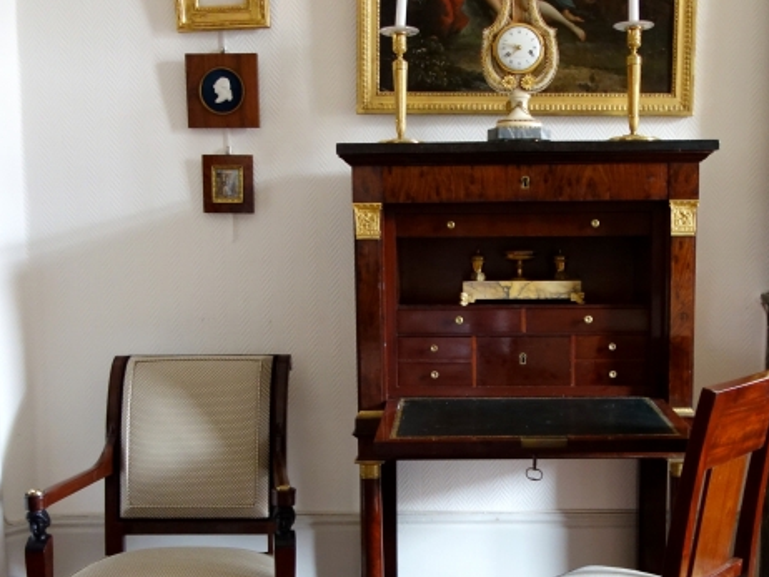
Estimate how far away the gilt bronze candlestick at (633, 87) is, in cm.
271.3
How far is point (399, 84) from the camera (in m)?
2.72
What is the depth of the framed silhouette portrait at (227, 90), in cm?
294.3
